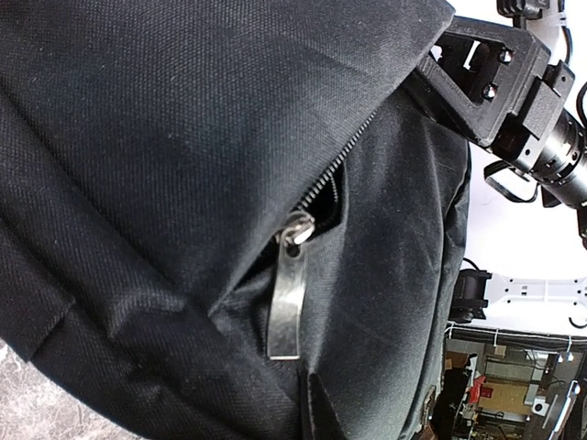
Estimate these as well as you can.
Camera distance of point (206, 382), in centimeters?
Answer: roughly 9.2cm
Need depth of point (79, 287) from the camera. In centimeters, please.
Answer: roughly 7.1cm
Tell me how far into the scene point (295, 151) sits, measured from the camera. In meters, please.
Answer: roughly 0.092m
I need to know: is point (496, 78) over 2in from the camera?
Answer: yes
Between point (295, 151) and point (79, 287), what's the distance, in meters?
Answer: roughly 0.074m
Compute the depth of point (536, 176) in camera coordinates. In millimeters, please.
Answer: roughly 167mm
